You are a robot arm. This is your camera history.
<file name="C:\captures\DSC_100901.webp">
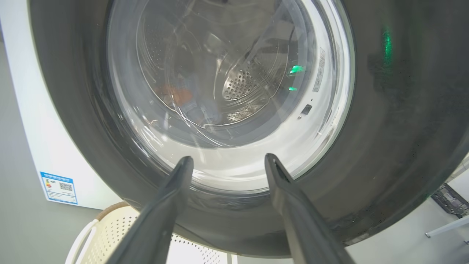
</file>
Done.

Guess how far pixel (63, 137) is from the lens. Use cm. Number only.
32.7
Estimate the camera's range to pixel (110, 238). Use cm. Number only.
38.6
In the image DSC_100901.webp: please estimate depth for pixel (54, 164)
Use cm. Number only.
36.6
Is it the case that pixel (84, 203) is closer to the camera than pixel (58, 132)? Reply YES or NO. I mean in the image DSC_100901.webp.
NO
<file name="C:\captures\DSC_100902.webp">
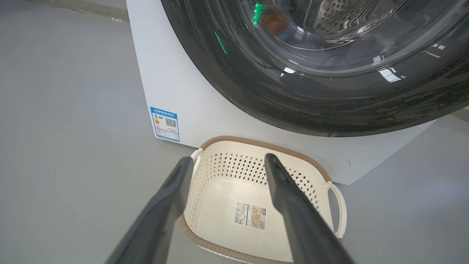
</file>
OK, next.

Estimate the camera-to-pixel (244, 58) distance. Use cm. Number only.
28.3
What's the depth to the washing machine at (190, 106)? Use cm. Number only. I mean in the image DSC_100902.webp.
40.7
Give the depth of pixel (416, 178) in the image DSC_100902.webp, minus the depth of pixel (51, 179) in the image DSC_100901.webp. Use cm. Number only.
22.3
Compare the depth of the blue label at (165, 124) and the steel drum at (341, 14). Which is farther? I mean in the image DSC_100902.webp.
blue label
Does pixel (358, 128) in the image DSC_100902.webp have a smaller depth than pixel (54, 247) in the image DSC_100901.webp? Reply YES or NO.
YES
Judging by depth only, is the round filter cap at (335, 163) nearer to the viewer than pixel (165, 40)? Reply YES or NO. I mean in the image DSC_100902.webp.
NO
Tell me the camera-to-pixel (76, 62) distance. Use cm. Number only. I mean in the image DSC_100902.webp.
70.1
